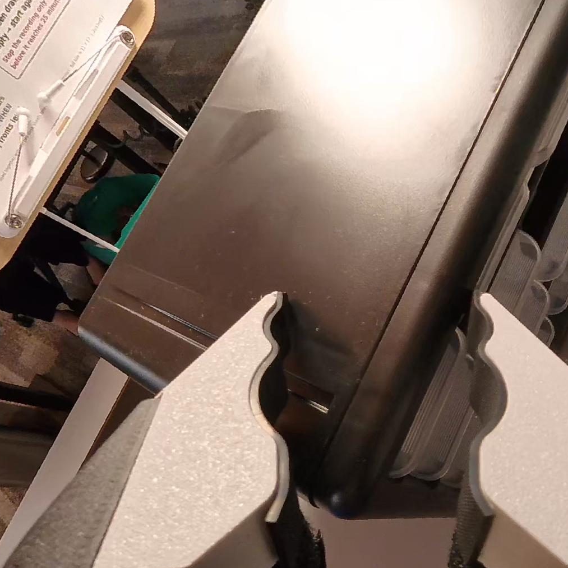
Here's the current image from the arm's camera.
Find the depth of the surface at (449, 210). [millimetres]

137 millimetres

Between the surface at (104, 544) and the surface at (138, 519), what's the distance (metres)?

0.005 metres

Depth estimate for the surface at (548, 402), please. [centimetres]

7.9 centimetres

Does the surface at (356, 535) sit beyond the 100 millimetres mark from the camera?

Yep

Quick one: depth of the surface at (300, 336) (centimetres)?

14.8 centimetres

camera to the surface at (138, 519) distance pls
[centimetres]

7.1 centimetres

